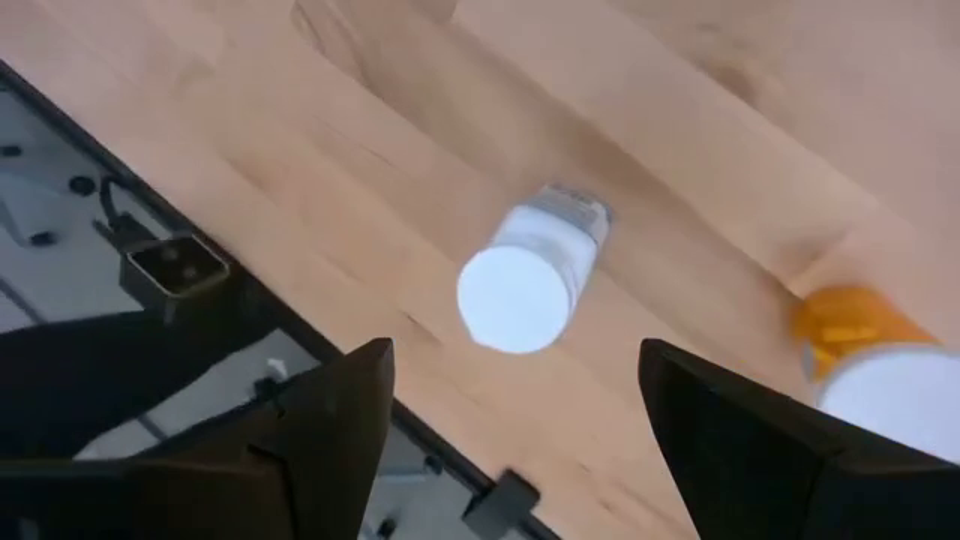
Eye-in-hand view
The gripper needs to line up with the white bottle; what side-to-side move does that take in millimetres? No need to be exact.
5 to the right
